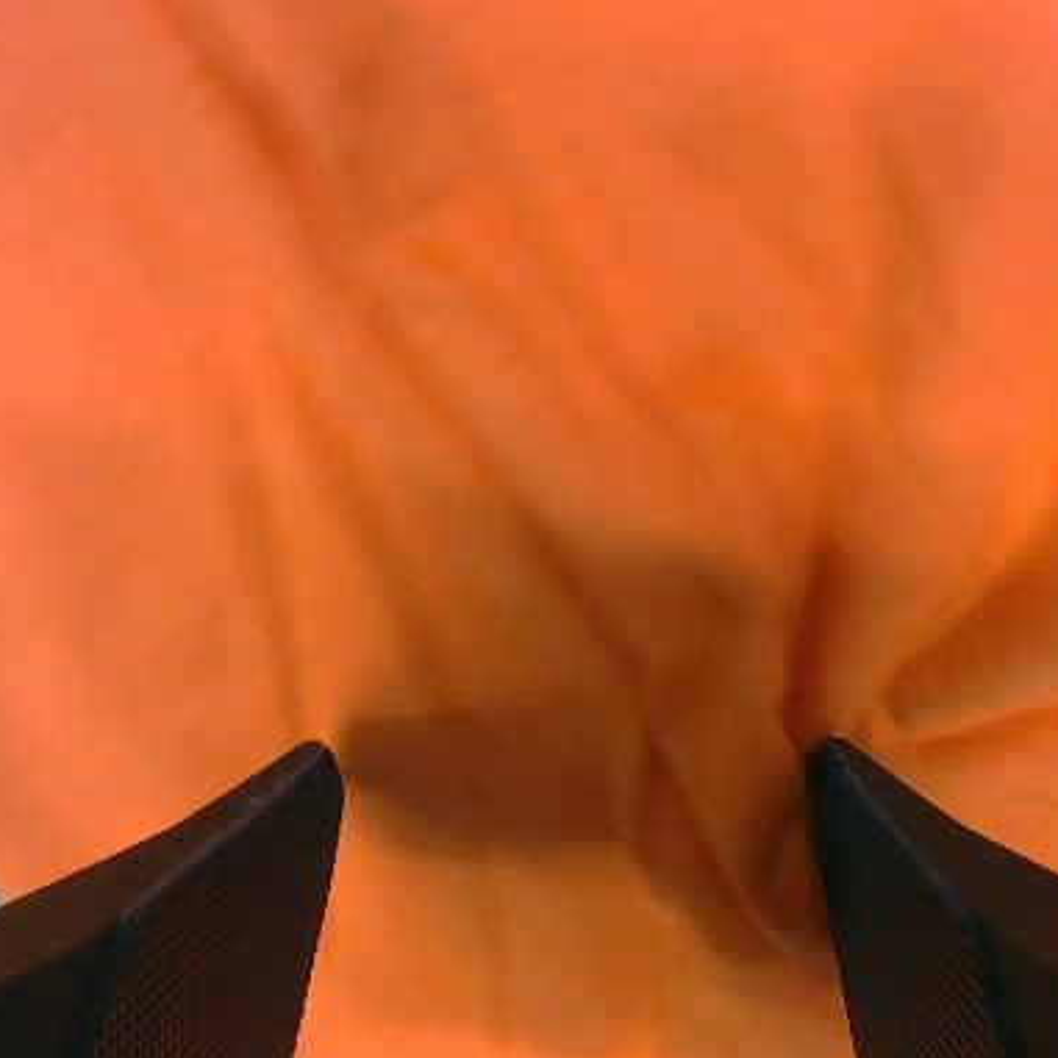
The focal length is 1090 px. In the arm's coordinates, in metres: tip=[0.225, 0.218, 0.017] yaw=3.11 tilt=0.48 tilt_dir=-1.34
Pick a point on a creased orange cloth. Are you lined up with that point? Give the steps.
Creased orange cloth: pixel (551, 287)
Going straight down, the gripper lands at: (571, 759)
Gap right in the picture ≈ -0.001 m
Gap up in the picture ≈ 0.062 m
Picture right, in the arm's axes = (cos(yaw), sin(yaw)) = (cos(3.11), sin(3.11)) = (-1.000, 0.032)
Picture up, in the arm's axes = (-sin(yaw), cos(yaw)) = (-0.032, -1.000)
Move = gap right · picture right + gap up · picture up = -0.001 · (-1.000, 0.032) + 0.062 · (-0.032, -1.000) = (-0.001, -0.062) m
Target = tip + move = (0.225, 0.218) + (-0.001, -0.062) = (0.224, 0.156) m
Length of the move = √((-0.001)² + (-0.062)²) = 0.062 m
Lined up (within 0.02 m)? 0.062 ≥ 0.02, so no
